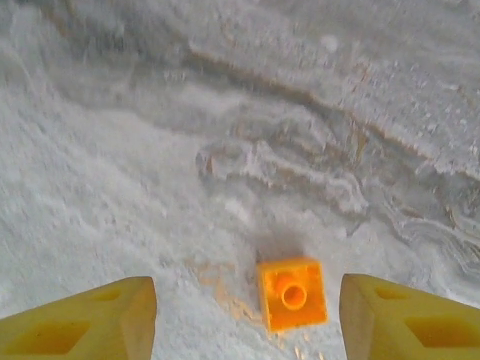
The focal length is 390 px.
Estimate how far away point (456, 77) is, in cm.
25.1
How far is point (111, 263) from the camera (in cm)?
21.0
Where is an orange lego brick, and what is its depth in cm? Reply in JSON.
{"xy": [290, 283], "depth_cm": 20.2}
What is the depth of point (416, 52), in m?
0.249
